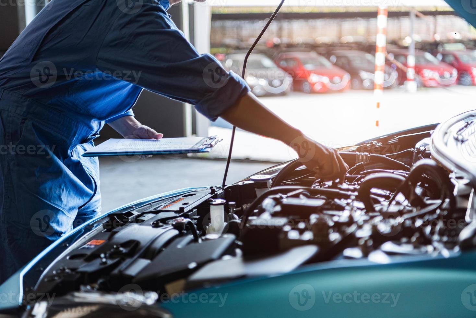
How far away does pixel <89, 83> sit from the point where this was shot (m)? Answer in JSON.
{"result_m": 1.495}
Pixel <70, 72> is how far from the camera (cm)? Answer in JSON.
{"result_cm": 143.6}
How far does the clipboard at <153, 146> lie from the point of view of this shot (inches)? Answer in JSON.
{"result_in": 57.7}
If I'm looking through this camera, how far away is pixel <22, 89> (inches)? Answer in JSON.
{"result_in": 58.3}
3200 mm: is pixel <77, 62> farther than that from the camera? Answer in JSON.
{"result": false}
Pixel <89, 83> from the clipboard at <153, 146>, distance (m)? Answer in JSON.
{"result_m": 0.211}
